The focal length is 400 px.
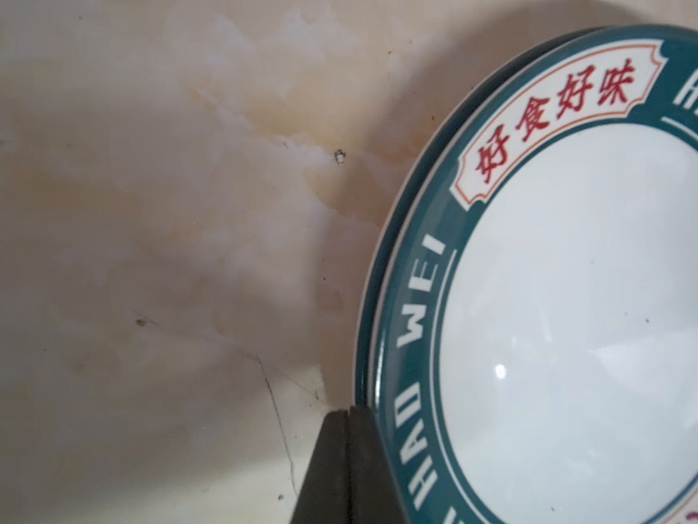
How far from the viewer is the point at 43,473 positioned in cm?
10.4

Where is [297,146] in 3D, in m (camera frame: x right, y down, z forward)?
(-0.014, -0.030, 0.108)

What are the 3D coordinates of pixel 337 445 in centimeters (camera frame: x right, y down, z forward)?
(-0.2, 3.3, 8.4)

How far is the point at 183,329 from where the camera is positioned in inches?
4.27

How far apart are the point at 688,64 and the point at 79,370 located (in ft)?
0.613

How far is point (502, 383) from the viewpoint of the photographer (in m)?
0.130

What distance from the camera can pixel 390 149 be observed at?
11.6cm

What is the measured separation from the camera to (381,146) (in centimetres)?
11.5

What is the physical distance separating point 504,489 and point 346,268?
0.083 meters

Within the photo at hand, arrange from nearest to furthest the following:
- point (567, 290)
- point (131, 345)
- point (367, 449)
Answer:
1. point (367, 449)
2. point (131, 345)
3. point (567, 290)

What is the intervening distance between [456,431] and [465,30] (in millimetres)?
114

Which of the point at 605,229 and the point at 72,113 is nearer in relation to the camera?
the point at 72,113

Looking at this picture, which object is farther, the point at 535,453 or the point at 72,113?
the point at 535,453

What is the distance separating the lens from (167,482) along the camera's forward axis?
115 mm

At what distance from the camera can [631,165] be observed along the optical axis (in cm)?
12.9

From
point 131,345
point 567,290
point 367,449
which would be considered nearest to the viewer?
point 367,449

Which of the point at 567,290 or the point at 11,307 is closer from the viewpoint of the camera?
the point at 11,307

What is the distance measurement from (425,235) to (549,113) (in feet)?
0.167

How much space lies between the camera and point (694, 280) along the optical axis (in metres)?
0.149

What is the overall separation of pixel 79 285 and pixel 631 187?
0.541 feet

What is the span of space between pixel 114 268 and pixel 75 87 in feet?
0.137

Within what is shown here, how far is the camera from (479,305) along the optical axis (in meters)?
0.122

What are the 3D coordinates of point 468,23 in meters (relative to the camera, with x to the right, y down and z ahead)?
(0.037, -0.070, 0.117)
